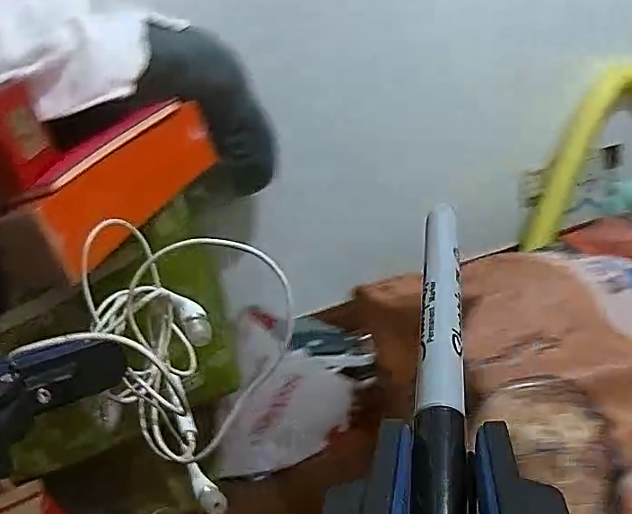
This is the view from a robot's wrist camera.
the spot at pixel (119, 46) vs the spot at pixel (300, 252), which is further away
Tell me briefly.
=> Farther: the spot at pixel (300, 252)
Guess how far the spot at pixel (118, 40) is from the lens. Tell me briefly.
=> Estimated at 63.9 centimeters.
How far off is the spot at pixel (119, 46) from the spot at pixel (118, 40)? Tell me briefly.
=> approx 0.9 centimeters
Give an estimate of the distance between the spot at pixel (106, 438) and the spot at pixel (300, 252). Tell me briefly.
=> Somewhere around 63.5 centimeters.
